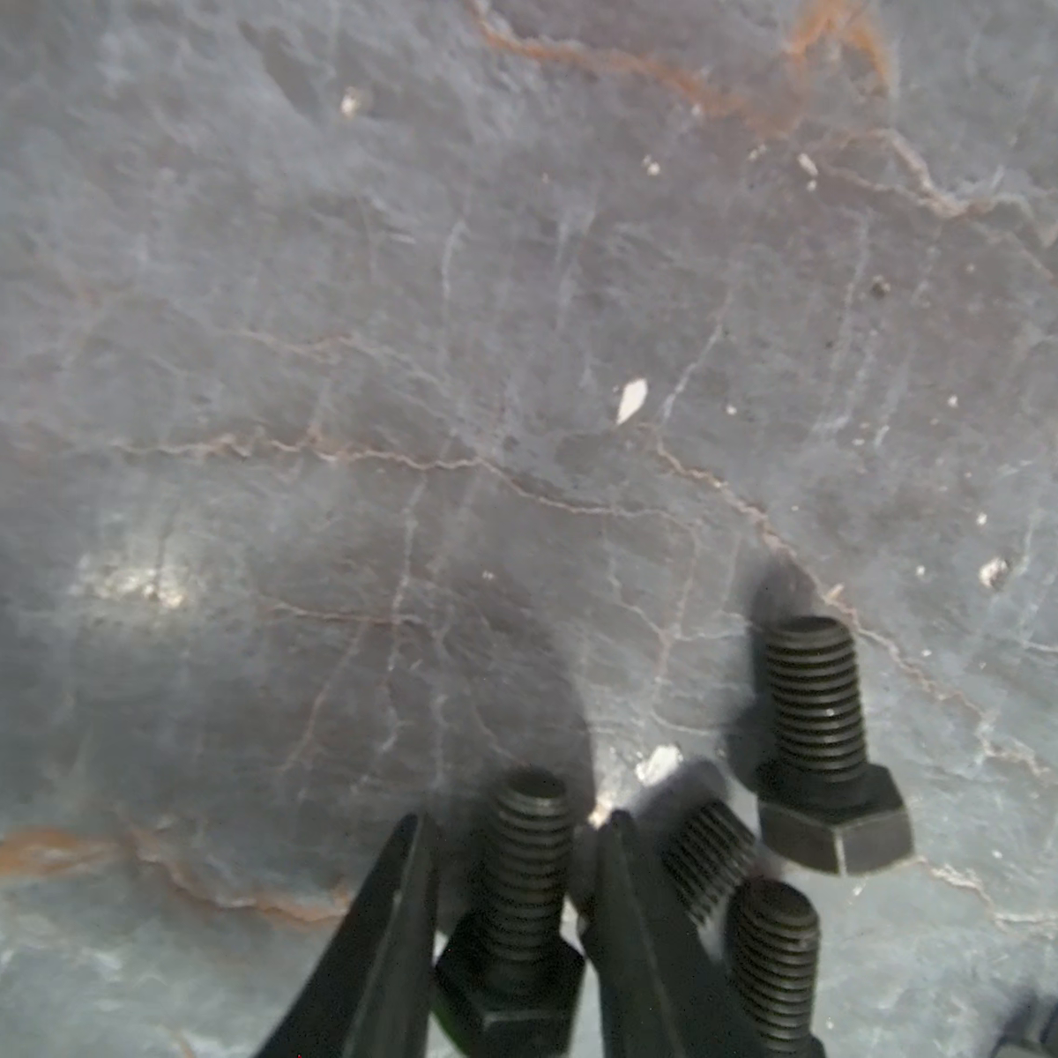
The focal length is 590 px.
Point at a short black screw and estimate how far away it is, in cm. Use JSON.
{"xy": [531, 831], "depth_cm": 9.0}
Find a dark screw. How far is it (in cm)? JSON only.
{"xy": [707, 853], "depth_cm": 10.2}
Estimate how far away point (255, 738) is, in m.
0.088
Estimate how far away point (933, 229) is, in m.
0.096
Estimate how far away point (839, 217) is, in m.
0.093
